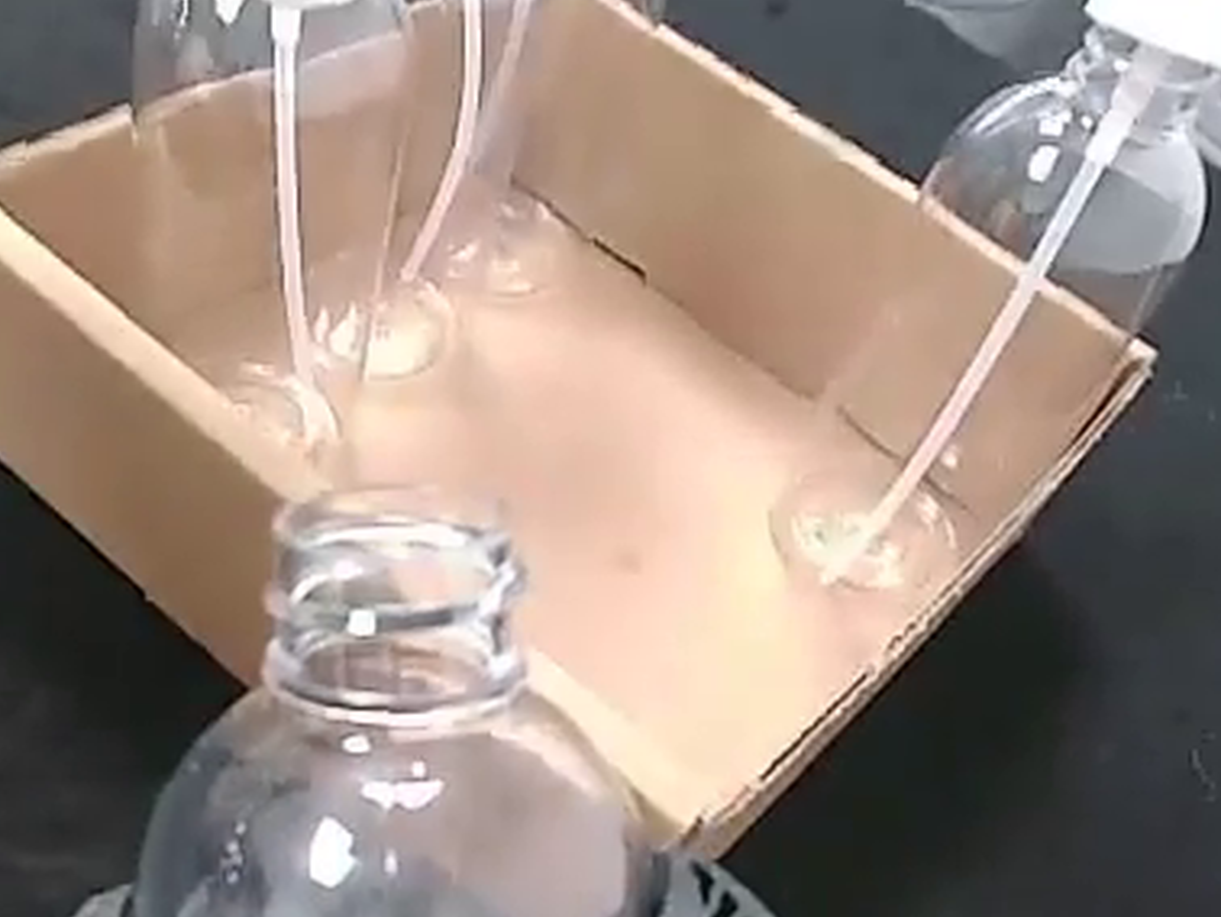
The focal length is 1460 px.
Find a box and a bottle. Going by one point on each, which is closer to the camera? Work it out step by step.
Box: pixel (625, 401), depth ≈ 29.5 cm
Bottle: pixel (1077, 169), depth ≈ 21.7 cm
Comparison: 21.7 < 29.5
Closer: bottle
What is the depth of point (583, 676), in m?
0.253
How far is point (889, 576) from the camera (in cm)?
27.9
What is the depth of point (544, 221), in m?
0.318
